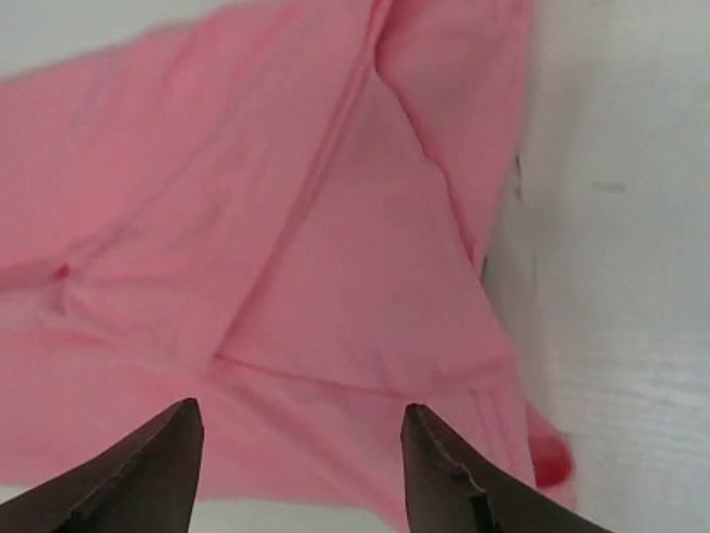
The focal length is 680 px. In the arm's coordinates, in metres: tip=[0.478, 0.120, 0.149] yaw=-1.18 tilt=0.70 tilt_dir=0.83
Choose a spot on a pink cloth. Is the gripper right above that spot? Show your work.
Pink cloth: pixel (231, 210)
Spot straight below the gripper: (421, 308)
Error right in the picture: about -0.081 m
Error up in the picture: about 0.034 m
Picture right, in the arm's axes = (cos(yaw), sin(yaw)) = (cos(-1.18), sin(-1.18)) = (0.381, -0.925)
Picture up, in the arm's axes = (-sin(yaw), cos(yaw)) = (0.925, 0.381)
Move = error right * picture right + error up * picture up = -0.081 * (0.381, -0.925) + 0.034 * (0.925, 0.381) = (0.001, 0.088) m
New position = tip + move = (0.478, 0.120) + (0.001, 0.088) = (0.479, 0.208) m
Length of the move = sqrt(0.001^2 + 0.088^2) = 0.088 m
Lined up (within 0.02 m)? 0.088 >= 0.02, so no
